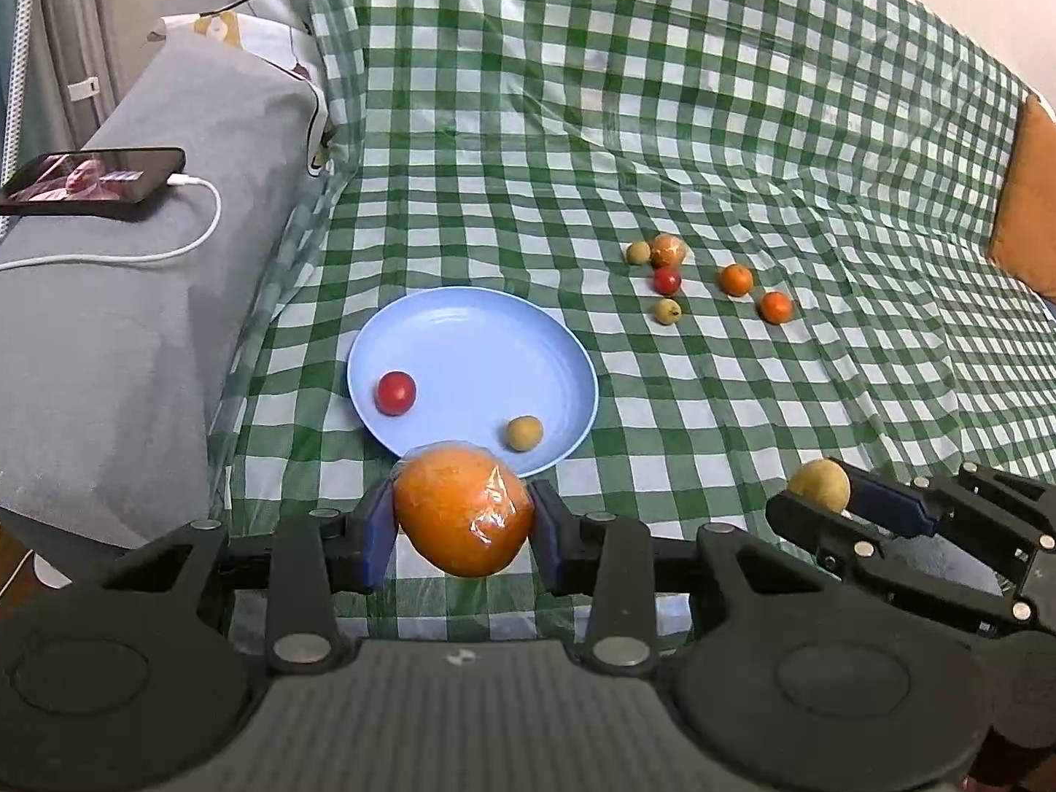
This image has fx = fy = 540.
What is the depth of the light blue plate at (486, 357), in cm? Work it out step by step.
Real span ≈ 19.9 cm
Edge pixels: (349, 356), (597, 399)
Apparent span = √((597 − 349)² + (399 − 356)²) = 252 px
Depth = focal length × real span / apparent span = 540 × 19.9 / 252 = 42.6 cm
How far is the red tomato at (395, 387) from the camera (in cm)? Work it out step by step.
Real span ≈ 3.3 cm
Edge pixels: (395, 371), (395, 416)
Apparent span = 416 − 371 = 45 px
Depth = focal length × real span / apparent span = 540 × 3.3 / 45 = 39.6 cm
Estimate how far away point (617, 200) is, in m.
0.660
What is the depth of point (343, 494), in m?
0.364
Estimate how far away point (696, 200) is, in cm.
67.5
